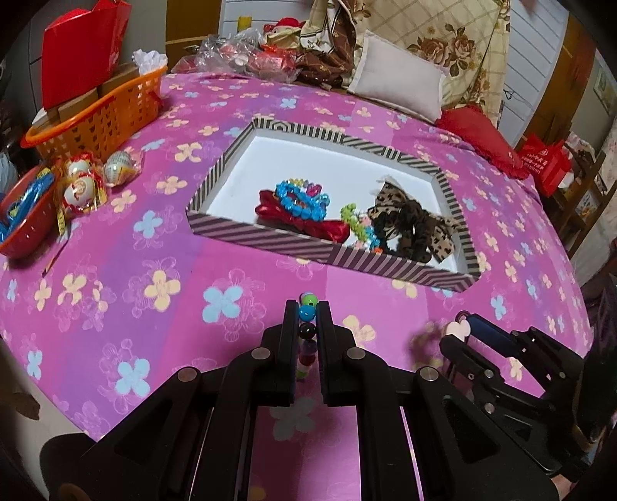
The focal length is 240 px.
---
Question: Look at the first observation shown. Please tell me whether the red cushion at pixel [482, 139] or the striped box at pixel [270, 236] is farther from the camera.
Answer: the red cushion

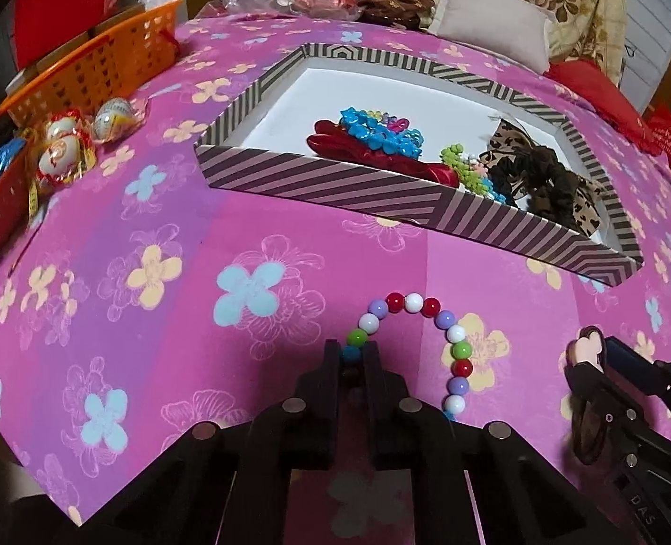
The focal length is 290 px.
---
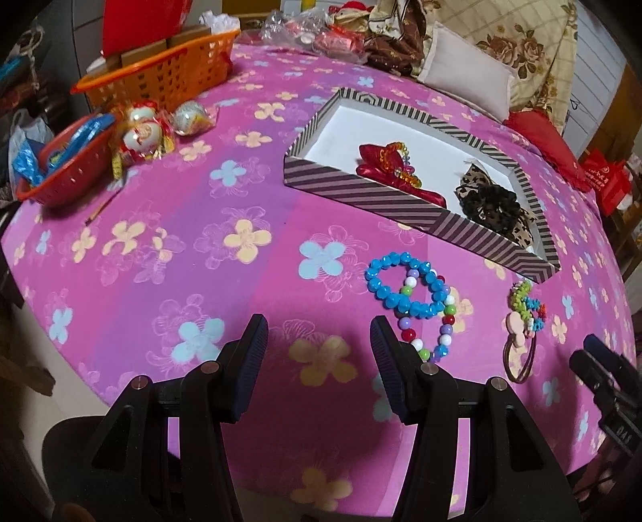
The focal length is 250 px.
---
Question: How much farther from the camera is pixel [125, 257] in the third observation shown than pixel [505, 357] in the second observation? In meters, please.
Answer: 0.039 m

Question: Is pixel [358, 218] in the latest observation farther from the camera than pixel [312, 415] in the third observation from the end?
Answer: yes

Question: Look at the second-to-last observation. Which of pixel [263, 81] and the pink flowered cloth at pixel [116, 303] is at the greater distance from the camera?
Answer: pixel [263, 81]

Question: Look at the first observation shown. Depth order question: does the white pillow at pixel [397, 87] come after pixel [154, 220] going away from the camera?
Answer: yes

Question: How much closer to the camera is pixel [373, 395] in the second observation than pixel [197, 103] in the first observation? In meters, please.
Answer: 0.354 m

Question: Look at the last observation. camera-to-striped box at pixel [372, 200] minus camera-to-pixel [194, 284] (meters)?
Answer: 0.042 m

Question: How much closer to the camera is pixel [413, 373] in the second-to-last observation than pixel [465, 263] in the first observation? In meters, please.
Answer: 0.127 m

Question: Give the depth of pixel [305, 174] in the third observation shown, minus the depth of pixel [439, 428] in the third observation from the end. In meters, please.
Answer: 0.168 m

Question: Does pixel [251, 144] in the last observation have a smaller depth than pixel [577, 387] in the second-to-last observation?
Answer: no

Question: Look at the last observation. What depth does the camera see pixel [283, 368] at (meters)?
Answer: 0.148 m

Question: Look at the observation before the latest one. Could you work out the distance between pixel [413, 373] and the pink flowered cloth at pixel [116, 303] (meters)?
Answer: 0.167 m

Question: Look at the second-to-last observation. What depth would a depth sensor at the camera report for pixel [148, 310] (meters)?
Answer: 0.134 m

